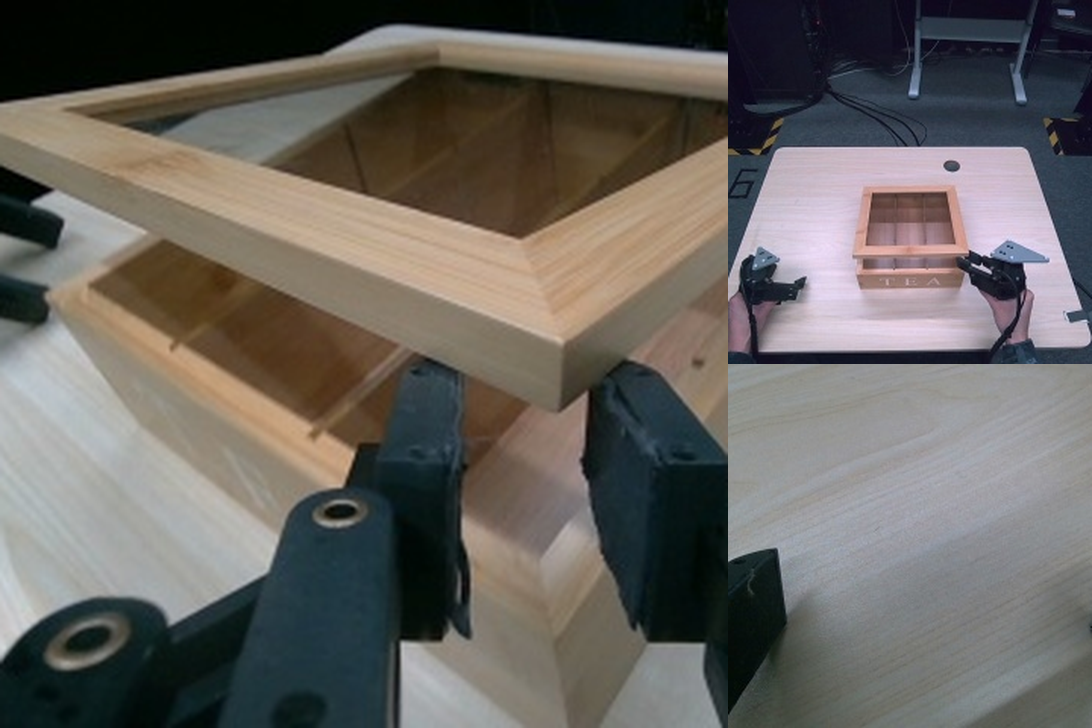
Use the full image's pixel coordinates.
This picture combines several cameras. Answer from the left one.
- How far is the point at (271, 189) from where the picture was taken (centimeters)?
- I'd say 15.2 centimeters.
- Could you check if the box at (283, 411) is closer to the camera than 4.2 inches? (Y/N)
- N
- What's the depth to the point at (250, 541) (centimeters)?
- 24.9 centimeters, roughly.
